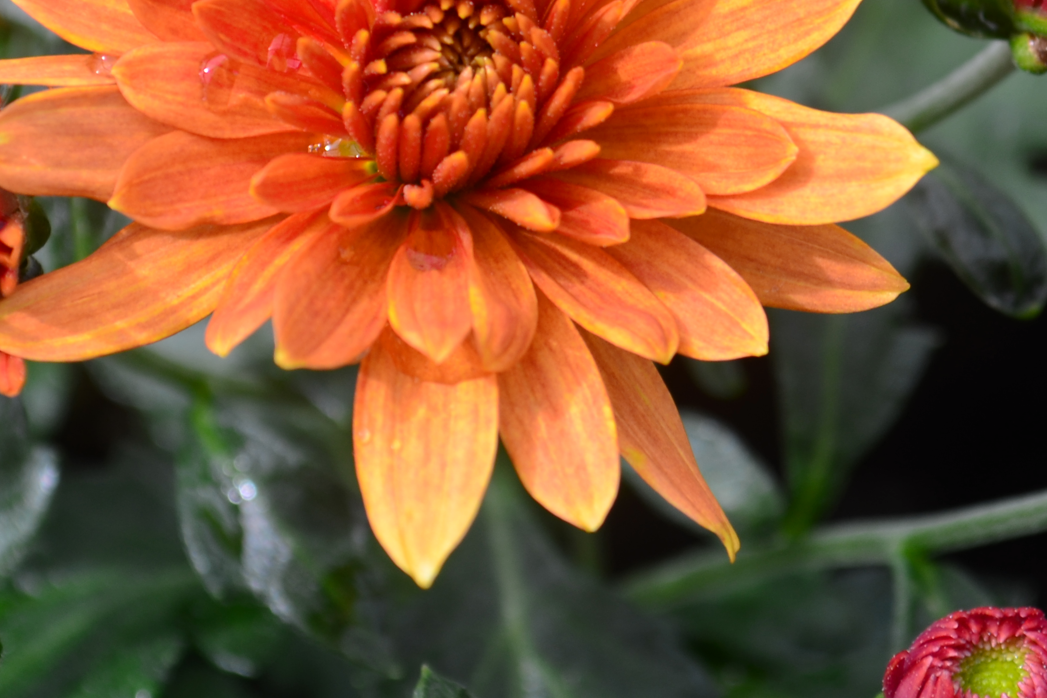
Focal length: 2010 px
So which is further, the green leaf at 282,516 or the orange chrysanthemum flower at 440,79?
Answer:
It would be the green leaf.
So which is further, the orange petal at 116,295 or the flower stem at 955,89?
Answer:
It would be the flower stem.
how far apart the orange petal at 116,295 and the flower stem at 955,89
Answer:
Around 6.2 centimeters, point to point.
